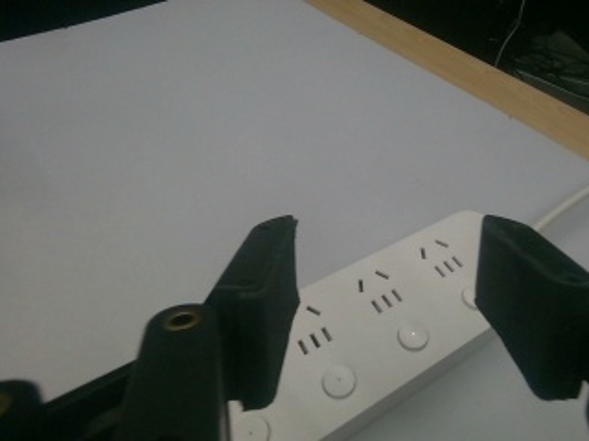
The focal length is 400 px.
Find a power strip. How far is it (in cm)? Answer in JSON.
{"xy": [389, 324], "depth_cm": 19.5}
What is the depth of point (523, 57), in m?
1.776
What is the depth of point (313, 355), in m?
0.183
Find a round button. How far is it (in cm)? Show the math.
Location: (339, 381)
Opposite edges: (323, 382), (356, 382)
Span in pixels = 356 - 323 = 33 px
True span ≈ 1.5 cm
Depth = focal length · true span / span in pixels = 400 · 1.5 / 33 = 18.2 cm
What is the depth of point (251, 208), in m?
0.278
